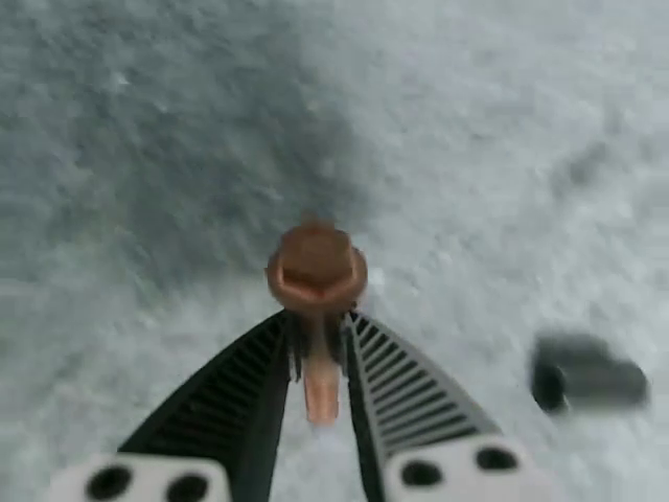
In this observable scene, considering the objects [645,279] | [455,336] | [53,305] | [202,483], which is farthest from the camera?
[645,279]

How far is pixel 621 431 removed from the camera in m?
0.174

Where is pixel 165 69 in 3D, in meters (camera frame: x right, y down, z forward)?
(-0.051, -0.055, 0.142)

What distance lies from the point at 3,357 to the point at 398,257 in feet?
0.382

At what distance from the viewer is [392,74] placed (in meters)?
0.162

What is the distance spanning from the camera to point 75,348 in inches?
5.11

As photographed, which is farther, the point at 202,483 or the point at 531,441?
the point at 531,441

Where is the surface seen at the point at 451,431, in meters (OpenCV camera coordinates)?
(0.021, 0.032, 0.085)

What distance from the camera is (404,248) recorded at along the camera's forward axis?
157 millimetres

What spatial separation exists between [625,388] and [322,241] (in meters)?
0.122

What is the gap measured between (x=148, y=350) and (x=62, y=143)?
63 millimetres

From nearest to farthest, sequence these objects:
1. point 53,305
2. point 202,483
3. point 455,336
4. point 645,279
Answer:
point 202,483 → point 53,305 → point 455,336 → point 645,279

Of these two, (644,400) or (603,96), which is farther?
(603,96)

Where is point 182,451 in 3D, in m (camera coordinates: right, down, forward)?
(-0.027, 0.035, 0.083)

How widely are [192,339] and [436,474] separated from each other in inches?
3.36

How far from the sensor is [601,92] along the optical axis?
0.603 feet

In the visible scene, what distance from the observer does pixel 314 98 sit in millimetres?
154

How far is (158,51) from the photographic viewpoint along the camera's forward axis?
14.2cm

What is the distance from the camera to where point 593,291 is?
17.5 cm

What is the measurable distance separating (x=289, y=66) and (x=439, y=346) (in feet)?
0.342

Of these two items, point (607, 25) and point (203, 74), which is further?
point (607, 25)

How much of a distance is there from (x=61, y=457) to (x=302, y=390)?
0.067m

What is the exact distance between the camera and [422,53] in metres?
0.165
